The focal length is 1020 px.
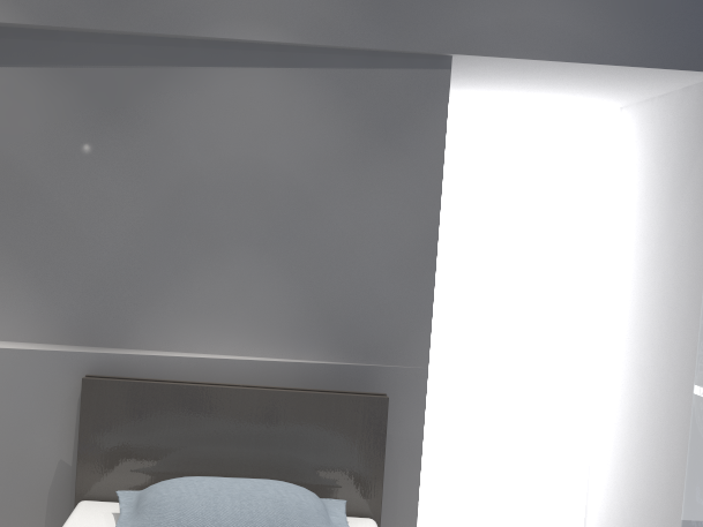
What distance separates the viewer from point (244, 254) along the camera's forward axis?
3.60 meters

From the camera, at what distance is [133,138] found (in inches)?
140

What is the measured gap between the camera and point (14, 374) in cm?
339

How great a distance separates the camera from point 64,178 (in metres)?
3.54

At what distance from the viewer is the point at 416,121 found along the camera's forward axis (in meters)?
3.63

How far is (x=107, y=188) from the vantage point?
11.6 feet

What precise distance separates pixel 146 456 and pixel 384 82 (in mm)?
1527

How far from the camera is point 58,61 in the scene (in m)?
3.52

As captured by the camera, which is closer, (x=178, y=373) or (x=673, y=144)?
(x=178, y=373)

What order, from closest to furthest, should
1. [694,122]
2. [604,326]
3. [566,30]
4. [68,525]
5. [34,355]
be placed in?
[68,525] → [34,355] → [566,30] → [694,122] → [604,326]

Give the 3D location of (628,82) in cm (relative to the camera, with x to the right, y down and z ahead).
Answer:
(105, -69, 402)

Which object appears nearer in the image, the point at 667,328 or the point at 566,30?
the point at 566,30

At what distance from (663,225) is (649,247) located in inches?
6.1

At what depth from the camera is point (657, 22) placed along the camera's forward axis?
3671 millimetres

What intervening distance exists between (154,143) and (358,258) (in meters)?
0.82

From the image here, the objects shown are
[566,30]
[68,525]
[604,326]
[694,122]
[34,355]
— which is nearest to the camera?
[68,525]

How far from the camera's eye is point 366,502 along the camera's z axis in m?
3.43

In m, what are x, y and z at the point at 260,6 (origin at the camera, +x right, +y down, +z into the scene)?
(-0.31, -0.88, 3.52)

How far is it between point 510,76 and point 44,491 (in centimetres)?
232

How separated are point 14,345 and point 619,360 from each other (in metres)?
2.58

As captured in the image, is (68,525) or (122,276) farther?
(122,276)

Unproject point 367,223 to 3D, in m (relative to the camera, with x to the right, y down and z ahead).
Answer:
(0.05, -0.14, 3.63)

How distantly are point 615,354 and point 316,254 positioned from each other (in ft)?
5.50
